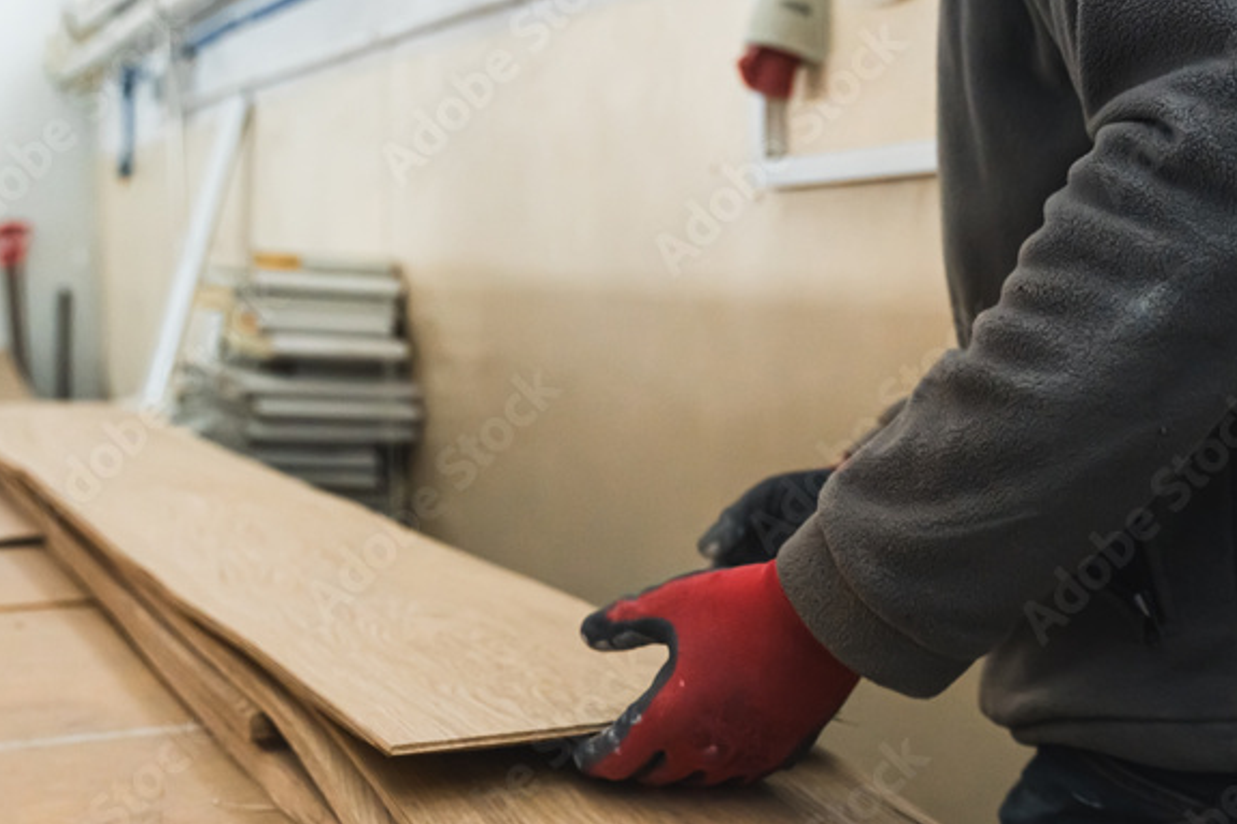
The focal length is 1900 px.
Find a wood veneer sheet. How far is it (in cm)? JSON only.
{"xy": [319, 584], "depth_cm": 156.0}
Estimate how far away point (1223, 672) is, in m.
1.013
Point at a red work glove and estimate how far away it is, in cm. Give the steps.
Pixel: (715, 683)
Opposite edges: (575, 747), (816, 637)
Size in pixels = sqrt((816 - 575)^2 + (747 - 637)^2) = 265 px
Physical size: about 14.7 cm
Depth = focal length * physical size / size in pixels = 1900 * 14.7 / 265 = 105.4 cm
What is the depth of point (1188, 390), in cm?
88.9
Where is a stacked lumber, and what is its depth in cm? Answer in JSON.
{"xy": [411, 695], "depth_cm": 117.0}
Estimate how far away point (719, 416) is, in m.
2.090
